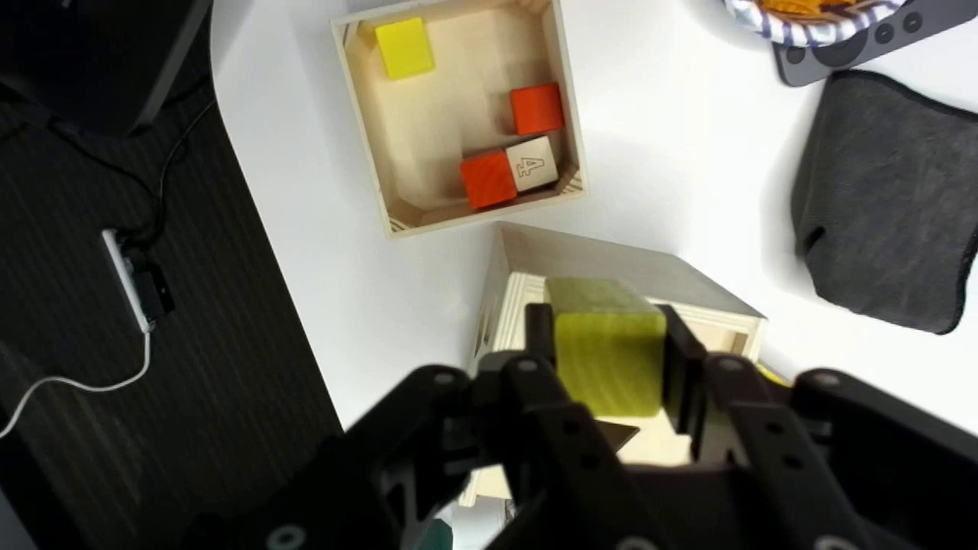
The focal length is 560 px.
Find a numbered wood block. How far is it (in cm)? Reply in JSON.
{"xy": [532, 164], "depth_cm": 37.2}
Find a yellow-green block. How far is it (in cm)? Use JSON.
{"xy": [608, 375], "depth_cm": 14.7}
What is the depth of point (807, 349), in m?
0.45
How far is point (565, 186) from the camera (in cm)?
35.0
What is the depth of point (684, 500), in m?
0.09
